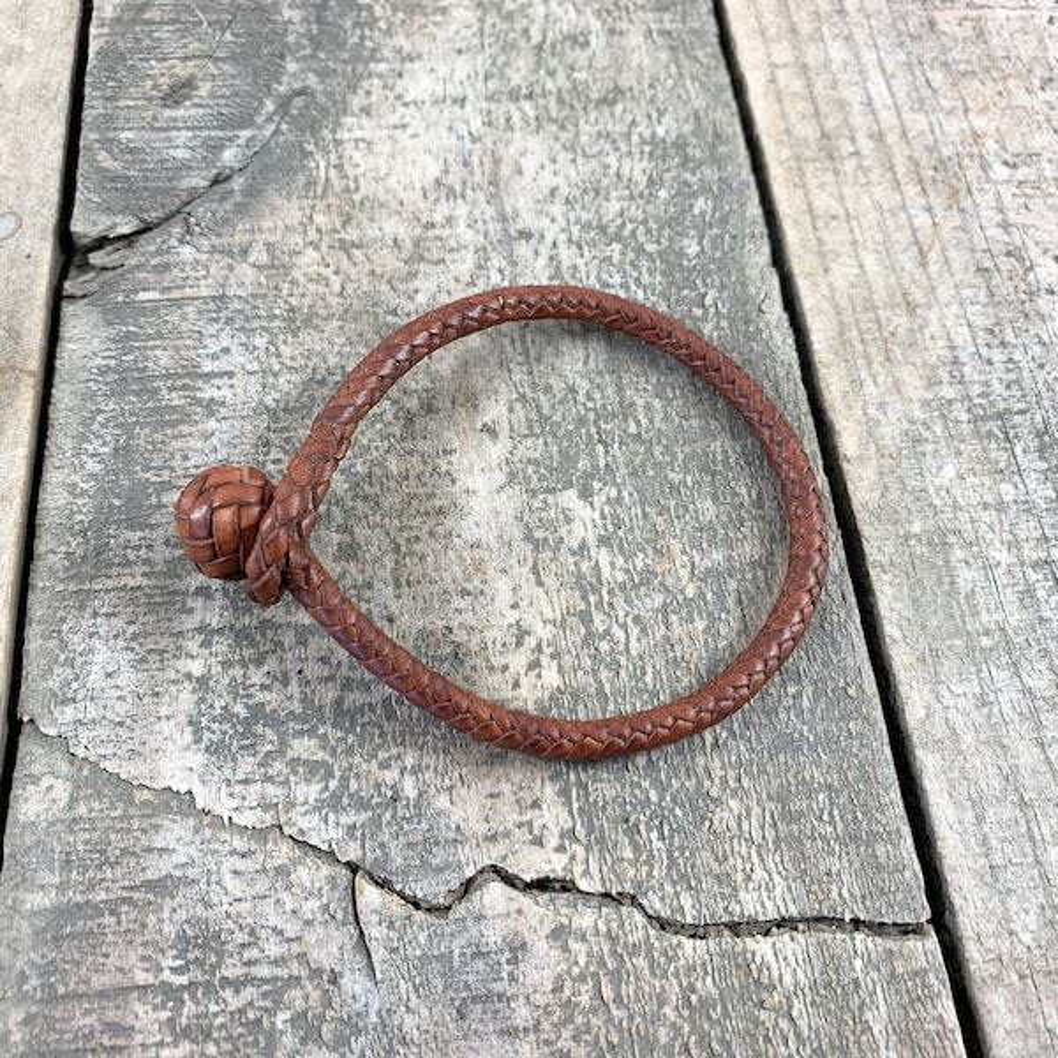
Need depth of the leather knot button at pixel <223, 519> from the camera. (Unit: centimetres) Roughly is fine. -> Approx. 22 centimetres
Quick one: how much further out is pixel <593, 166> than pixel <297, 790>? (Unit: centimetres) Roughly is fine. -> Approx. 5 centimetres
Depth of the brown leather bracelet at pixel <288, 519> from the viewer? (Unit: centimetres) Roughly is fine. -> Approx. 22 centimetres
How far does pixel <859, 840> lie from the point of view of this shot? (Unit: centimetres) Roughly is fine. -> Approx. 23 centimetres
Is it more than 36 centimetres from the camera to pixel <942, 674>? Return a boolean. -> False
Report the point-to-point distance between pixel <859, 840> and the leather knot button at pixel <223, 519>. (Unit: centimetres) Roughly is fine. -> Approx. 10 centimetres
